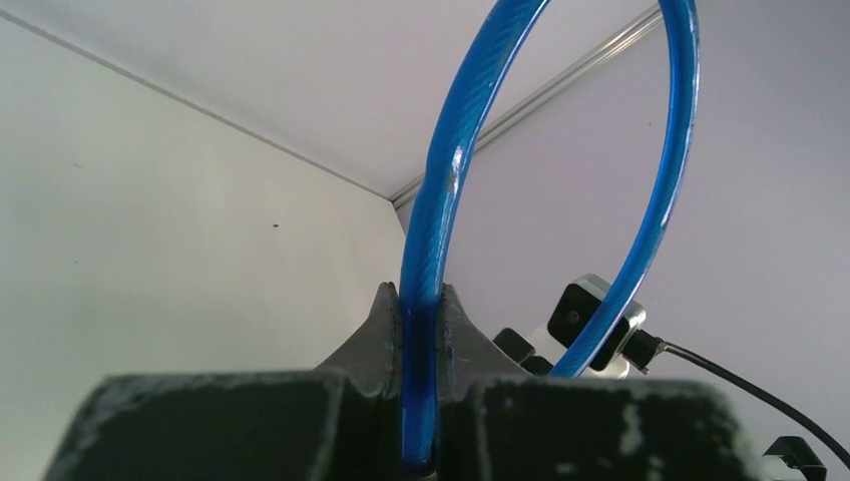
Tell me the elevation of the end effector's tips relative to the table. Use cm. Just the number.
32.4

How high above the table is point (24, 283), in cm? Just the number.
0.0

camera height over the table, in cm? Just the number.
38.7

